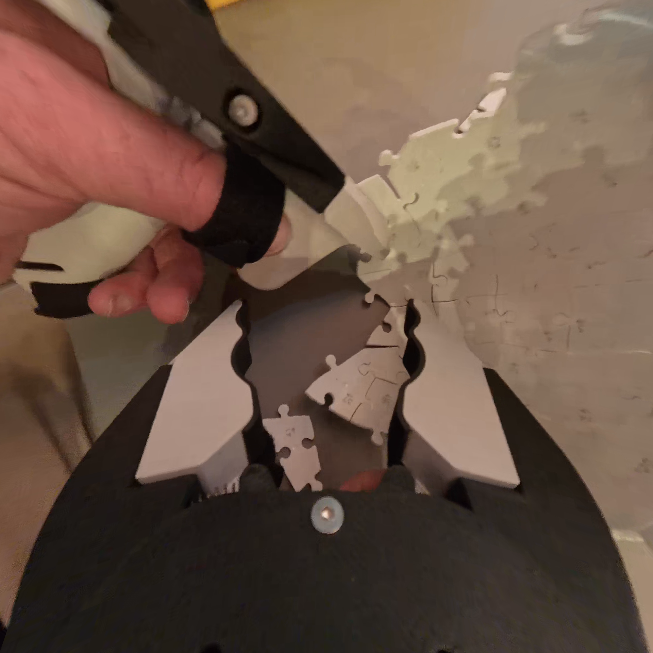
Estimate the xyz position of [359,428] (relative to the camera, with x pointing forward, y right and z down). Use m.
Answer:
(0.145, 0.018, 0.054)

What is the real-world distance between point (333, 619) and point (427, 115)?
0.738 feet

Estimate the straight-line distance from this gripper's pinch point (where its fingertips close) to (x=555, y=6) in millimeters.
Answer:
245

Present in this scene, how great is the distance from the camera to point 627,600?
1.71 inches

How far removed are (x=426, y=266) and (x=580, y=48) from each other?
0.08 m

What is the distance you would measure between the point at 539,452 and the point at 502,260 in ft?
0.25

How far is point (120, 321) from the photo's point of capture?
0.15 metres

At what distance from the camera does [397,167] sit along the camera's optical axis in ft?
0.37

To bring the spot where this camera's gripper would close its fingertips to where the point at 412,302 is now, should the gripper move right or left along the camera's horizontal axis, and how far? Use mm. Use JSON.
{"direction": "right", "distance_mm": 38}

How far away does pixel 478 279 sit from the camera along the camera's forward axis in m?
0.12

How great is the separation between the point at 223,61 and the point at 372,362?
0.13 meters

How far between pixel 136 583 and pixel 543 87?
0.14 meters

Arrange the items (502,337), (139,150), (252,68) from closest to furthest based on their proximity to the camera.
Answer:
(139,150) < (502,337) < (252,68)

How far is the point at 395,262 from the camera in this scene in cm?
14.4

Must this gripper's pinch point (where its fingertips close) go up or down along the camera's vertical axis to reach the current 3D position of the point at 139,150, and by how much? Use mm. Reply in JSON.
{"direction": "up", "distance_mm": 27}

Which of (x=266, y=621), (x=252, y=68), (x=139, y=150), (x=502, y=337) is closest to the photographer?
(x=266, y=621)

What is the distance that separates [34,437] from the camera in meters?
0.15

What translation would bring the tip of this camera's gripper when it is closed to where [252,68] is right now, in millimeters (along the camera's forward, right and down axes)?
(24, -48, -151)

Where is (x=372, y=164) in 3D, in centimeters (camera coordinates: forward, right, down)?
(16.6, 2.8, -9.8)

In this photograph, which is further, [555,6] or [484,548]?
[555,6]

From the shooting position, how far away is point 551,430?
8.8 centimetres

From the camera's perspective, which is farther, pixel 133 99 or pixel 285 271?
pixel 285 271

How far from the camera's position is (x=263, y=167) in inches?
3.22

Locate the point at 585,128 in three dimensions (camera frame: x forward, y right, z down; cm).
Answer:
(7.5, 7.1, -5.5)

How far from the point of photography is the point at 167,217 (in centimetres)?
7.7

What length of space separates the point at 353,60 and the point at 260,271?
168mm

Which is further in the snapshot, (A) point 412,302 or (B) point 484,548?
(A) point 412,302
